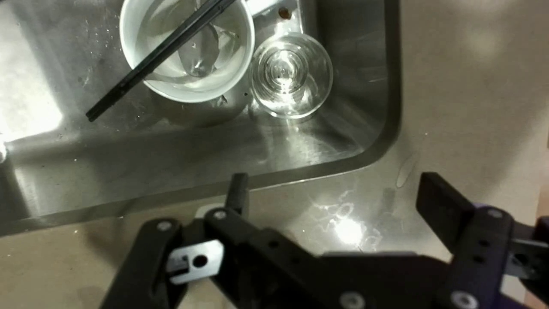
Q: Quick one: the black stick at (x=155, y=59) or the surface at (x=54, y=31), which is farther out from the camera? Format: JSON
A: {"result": "surface at (x=54, y=31)"}
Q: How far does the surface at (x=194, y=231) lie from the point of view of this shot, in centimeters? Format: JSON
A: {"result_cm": 11.5}
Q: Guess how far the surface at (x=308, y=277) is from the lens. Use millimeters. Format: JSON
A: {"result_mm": 77}
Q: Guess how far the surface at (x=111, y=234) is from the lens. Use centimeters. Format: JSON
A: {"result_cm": 19.8}
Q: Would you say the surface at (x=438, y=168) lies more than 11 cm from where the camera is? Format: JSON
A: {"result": true}
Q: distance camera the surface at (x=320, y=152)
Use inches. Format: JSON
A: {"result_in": 9.5}
